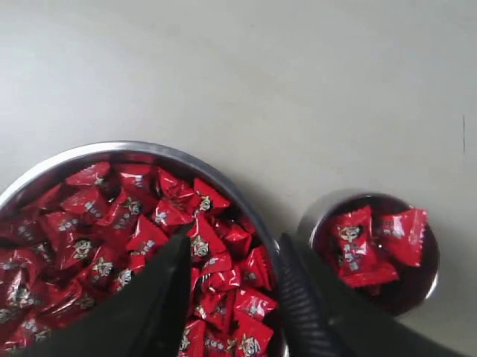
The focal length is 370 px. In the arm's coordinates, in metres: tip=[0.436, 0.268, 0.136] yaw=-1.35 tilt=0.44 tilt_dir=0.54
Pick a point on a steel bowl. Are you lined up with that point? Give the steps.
Steel bowl: pixel (401, 295)
Where the gripper would land: (260, 223)
Gap right in the picture ≈ 0.077 m
Gap up in the picture ≈ -0.034 m
Picture right, in the arm's axes = (cos(yaw), sin(yaw)) = (cos(-1.35), sin(-1.35)) = (0.219, -0.976)
Picture up, in the arm's axes = (-sin(yaw), cos(yaw)) = (0.976, 0.219)
Move = gap right × picture right + gap up × picture up = 0.077 × (0.219, -0.976) + (-0.034) × (0.976, 0.219) = (-0.016, -0.083) m
Target = tip + move = (0.436, 0.268) + (-0.016, -0.083) = (0.420, 0.185) m
Distance to move = √((-0.016)² + (-0.083)²) = 0.085 m
Lined up (within 0.02 m)? 0.085 ≥ 0.02, so no
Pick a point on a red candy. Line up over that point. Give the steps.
Red candy: pixel (399, 230)
Where the gripper would land: (260, 223)
Gap right in the picture ≈ 0.073 m
Gap up in the picture ≈ 0.002 m
Picture right, in the arm's axes = (cos(yaw), sin(yaw)) = (cos(-1.35), sin(-1.35)) = (0.219, -0.976)
Picture up, in the arm's axes = (-sin(yaw), cos(yaw)) = (0.976, 0.219)
Move = gap right × picture right + gap up × picture up = 0.073 × (0.219, -0.976) + 0.002 × (0.976, 0.219) = (0.018, -0.071) m
Target = tip + move = (0.436, 0.268) + (0.018, -0.071) = (0.454, 0.197) m
Distance to move = √(0.018² + (-0.071)²) = 0.073 m
Lined up before moving (within 0.02 m)? 0.073 ≥ 0.02, so no
